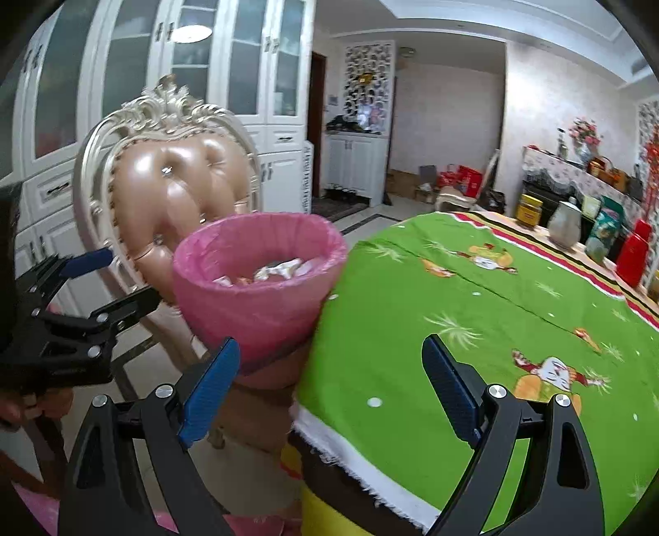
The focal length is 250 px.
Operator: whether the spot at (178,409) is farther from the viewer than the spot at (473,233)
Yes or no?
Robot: no
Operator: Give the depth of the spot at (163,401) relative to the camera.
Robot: It's about 6.0 cm away.
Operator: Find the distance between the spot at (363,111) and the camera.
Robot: About 303.9 cm.
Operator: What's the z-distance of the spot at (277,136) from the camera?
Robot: 162.3 cm.
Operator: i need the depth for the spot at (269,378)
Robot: It's about 32.9 cm away.
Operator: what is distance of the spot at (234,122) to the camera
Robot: 58.4 cm or so.
